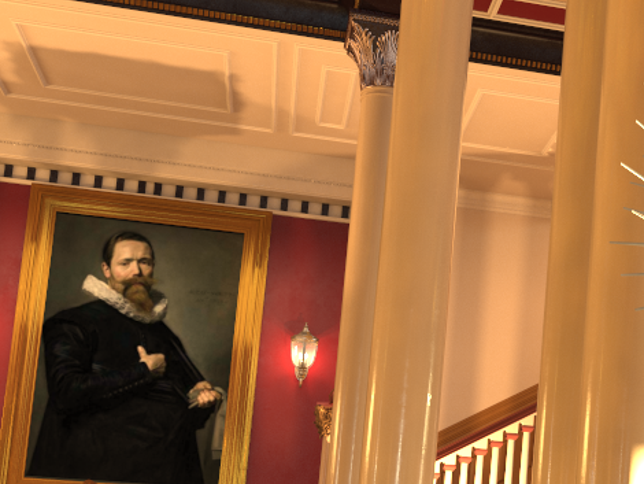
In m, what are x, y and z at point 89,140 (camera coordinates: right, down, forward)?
(-2.41, -1.02, 13.74)

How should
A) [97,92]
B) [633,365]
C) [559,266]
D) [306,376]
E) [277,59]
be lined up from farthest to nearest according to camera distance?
[306,376], [97,92], [277,59], [559,266], [633,365]

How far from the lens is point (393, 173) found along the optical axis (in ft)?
19.0

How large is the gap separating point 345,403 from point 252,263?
210 inches

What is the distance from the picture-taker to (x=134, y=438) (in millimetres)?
13344

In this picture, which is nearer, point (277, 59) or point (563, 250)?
point (563, 250)

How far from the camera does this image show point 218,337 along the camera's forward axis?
1365 centimetres

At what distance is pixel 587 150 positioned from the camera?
5.81m

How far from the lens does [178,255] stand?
1387cm

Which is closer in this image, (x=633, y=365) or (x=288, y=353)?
(x=633, y=365)

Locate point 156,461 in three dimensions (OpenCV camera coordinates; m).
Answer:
(-1.74, 2.38, 13.29)

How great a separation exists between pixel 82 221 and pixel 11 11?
320cm

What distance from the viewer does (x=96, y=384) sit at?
13.5m

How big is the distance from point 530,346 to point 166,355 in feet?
13.6

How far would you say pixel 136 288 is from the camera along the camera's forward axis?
13754 mm

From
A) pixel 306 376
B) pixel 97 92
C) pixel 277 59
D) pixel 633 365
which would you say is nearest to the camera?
pixel 633 365

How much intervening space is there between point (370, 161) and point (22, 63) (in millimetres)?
4589

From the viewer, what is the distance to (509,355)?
14.0 m

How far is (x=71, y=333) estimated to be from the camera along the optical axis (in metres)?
13.6

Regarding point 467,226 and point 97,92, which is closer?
point 97,92

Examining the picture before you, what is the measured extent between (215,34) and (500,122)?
294cm

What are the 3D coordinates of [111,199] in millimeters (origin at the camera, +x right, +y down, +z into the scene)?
(-2239, -416, 13940)

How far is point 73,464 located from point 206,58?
4611 mm
